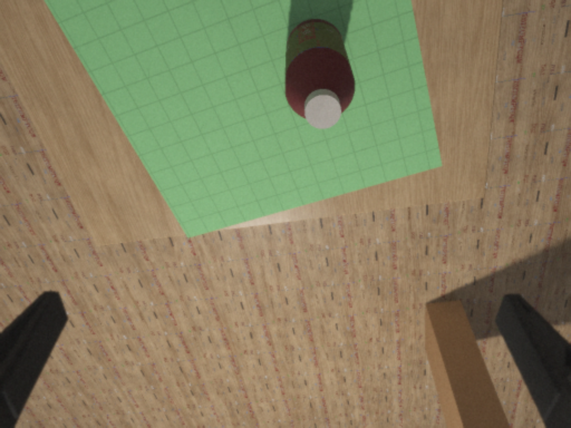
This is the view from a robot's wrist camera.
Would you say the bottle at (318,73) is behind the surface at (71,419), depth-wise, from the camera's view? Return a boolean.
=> False
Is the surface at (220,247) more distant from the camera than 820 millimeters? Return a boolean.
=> True
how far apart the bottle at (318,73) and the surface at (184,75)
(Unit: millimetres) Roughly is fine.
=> 211 millimeters.
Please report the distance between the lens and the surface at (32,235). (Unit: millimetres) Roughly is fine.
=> 1530 millimeters.
